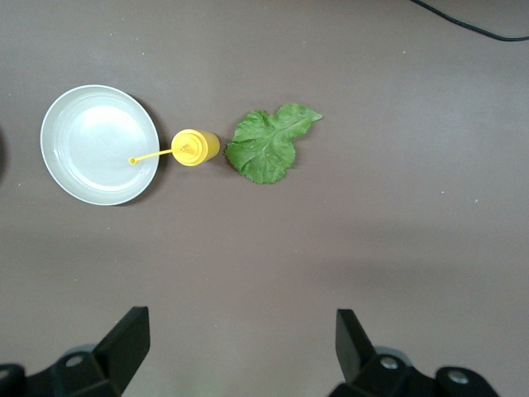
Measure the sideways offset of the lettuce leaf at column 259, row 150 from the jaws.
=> 0.3 cm to the right
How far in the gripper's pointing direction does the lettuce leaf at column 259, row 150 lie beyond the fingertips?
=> 39.4 cm
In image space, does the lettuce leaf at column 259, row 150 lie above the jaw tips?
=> yes
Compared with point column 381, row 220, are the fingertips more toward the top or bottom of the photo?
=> bottom
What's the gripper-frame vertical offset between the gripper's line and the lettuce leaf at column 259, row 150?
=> 9.8 cm up
